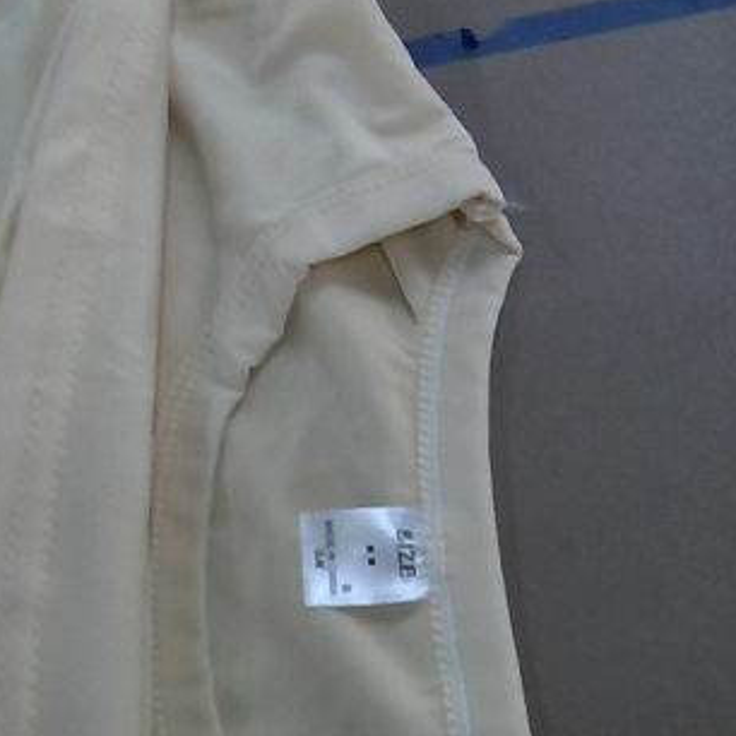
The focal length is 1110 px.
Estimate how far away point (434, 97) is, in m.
0.269
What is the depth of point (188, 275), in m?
0.271
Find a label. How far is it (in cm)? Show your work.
Position in the image: (366, 552)
Endpoints: (301, 560), (426, 552)
Span in the image = √((426 − 301)² + (560 − 552)²) = 125 px
Physical span ≈ 2.6 cm
Depth = focal length × physical span ÷ span in the image = 1110 × 2.6 ÷ 125 = 23.1 cm
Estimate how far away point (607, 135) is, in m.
0.267
